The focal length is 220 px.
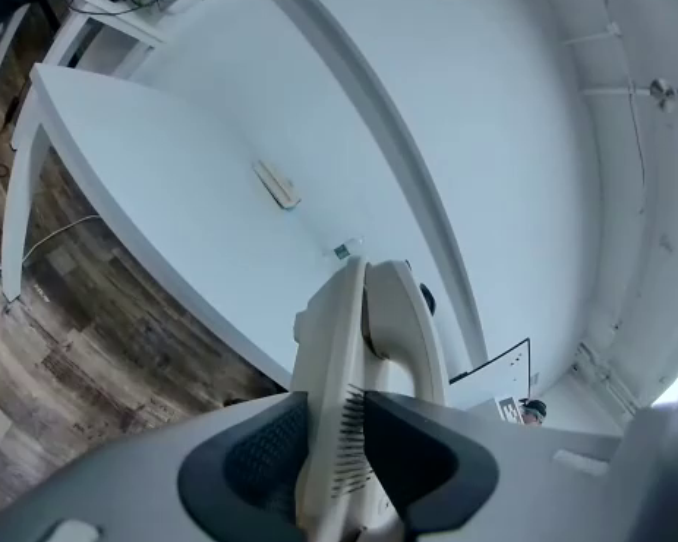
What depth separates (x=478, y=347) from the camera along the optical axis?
1.907 metres

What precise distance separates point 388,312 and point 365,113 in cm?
135.9

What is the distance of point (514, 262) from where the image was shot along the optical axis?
57.83 inches

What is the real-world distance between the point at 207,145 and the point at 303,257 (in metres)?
0.481

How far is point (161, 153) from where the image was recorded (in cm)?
33.8

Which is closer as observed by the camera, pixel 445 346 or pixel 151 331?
pixel 151 331

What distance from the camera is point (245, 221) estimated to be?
53.1 cm

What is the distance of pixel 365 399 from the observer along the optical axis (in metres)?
0.095

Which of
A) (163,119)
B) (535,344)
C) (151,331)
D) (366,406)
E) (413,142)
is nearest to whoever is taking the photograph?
(366,406)

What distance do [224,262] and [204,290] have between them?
0.298 feet

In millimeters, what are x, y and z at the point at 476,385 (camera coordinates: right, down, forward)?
(1164, 943, 1535)

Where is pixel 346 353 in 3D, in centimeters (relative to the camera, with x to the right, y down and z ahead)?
(0.4, 4.2, 10.8)

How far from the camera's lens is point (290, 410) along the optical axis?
8.5cm

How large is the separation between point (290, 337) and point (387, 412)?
374 mm

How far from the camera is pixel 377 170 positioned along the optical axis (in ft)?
4.088

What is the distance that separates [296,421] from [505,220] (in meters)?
1.767

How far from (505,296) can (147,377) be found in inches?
92.58

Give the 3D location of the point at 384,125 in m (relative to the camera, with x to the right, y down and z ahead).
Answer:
(0.260, -0.841, 1.153)

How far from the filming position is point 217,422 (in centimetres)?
6.6

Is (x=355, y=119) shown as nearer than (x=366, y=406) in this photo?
No

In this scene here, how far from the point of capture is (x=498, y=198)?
4.149 ft

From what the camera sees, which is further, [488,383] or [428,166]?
[488,383]

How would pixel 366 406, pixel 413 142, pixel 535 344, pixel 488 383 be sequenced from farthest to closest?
pixel 535 344
pixel 488 383
pixel 413 142
pixel 366 406
